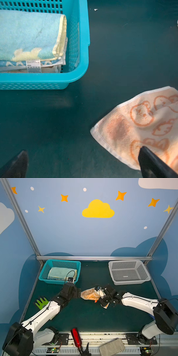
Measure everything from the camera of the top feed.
can u tell if the orange rabbit towel @ [165, 126] is left or right of gripper
Answer: It's right for the orange rabbit towel @ [165, 126].
can u tell if the teal basket @ [12, 80] is left or right of gripper
Answer: It's left for the teal basket @ [12, 80].
To aim straight at the teal basket @ [12, 80], how far up or down in the tool frame should the gripper travel in cm?
Answer: Moving 3.1 cm up aligns it.
tcp to the teal basket @ [12, 80] along the approach axis, how far
(Unit: cm)
Answer: 7.0 cm along the approach axis.
